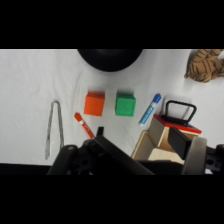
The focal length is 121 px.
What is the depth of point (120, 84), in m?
0.390
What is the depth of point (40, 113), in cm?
41.5
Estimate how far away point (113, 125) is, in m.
0.444
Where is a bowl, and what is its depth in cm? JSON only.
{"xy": [110, 57], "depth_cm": 34.9}
